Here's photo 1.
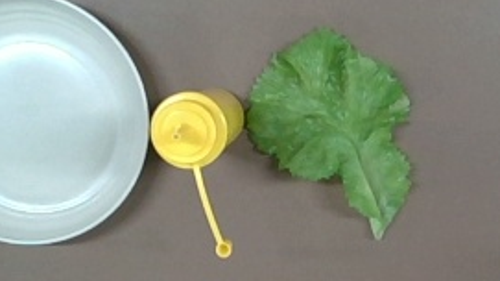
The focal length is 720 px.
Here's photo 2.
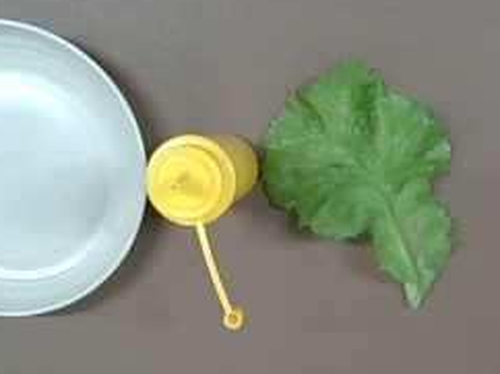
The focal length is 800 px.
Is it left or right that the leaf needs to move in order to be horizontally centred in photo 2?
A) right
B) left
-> B
